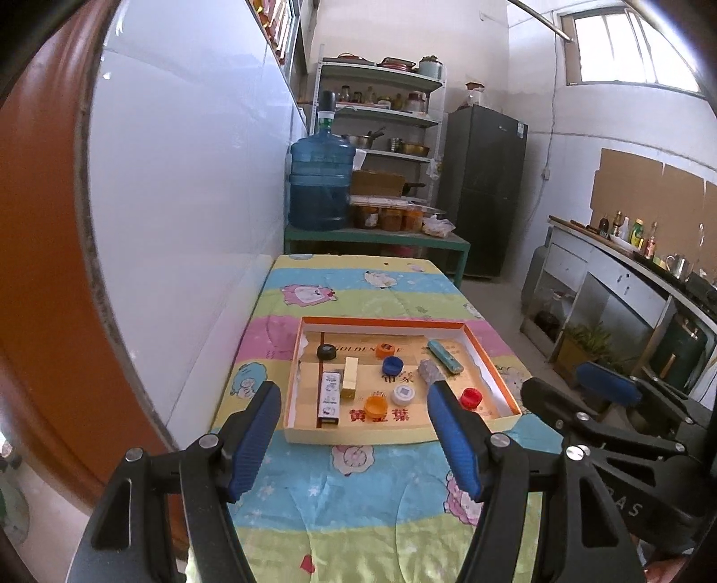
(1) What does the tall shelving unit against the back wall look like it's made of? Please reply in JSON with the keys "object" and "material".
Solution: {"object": "shelving unit", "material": "metal"}
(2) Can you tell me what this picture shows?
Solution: It shows a robot or hand-held gripper's view of a shallow box of small items resting on a colourful cartoon-patterned cloth in a kitchen.
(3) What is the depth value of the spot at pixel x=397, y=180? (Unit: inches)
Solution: Roughly 45.0 inches from the viewpoint.
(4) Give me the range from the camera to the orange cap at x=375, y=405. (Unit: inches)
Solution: I'd estimate 13.2 inches.
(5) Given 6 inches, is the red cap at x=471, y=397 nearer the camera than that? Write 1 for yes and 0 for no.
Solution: 0
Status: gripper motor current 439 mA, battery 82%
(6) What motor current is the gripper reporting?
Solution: 439 mA
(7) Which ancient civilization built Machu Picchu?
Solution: The Inca
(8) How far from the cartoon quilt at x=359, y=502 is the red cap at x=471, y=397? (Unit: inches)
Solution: ~8.5 inches
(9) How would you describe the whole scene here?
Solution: This is a lived-in kitchen with white walls, a dark refrigerator, shelves of pots and jars, and a counter with bottles along the right side. In the middle, a surface covered with a bright striped cartoon cloth holds an open box of bottle caps and other small objects. Black gripper fingers with blue pads reach in from the bottom of the view.
